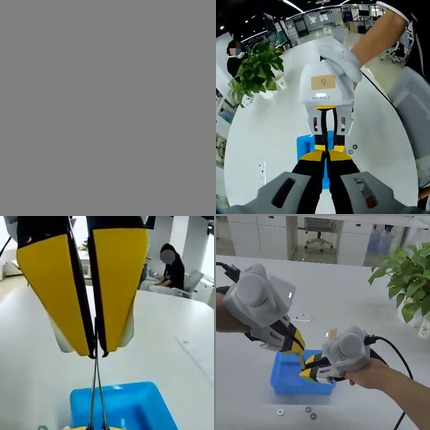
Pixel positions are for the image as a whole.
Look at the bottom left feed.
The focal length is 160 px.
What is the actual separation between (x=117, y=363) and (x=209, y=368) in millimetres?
252

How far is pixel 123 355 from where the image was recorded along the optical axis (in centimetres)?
34.7

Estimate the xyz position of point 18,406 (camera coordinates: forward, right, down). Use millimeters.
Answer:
(197, -137, 122)

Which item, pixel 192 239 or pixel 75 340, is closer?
pixel 75 340

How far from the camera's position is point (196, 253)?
3.62m

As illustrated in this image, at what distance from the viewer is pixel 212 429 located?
7.64 inches

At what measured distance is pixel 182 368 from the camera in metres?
0.34

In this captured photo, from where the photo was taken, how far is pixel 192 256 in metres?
3.65

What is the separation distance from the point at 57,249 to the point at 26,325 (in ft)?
1.35

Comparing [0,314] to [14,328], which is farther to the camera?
[0,314]

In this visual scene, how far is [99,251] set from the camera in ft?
0.17

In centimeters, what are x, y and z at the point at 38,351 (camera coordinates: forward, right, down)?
(31.9, -14.7, 5.8)

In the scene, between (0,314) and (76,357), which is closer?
(76,357)

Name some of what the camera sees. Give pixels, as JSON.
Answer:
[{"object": "tweezers", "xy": [95, 390]}]

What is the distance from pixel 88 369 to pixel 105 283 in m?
0.26

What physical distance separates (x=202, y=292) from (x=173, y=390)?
10.731ft

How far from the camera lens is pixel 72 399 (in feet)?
0.57

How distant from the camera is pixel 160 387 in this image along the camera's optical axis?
276 mm
